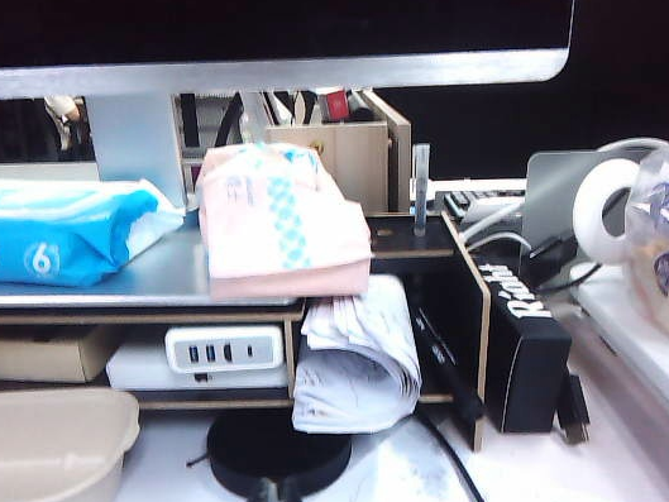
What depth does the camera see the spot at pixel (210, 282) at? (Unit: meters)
That's 0.349 meters.
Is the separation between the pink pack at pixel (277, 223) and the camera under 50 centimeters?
Yes
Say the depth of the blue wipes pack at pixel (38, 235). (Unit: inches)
14.9 inches from the camera.
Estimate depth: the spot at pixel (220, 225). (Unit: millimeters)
368 millimeters.
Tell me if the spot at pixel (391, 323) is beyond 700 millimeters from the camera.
No
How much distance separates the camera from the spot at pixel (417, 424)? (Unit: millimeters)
It's roughly 428 millimeters from the lens.
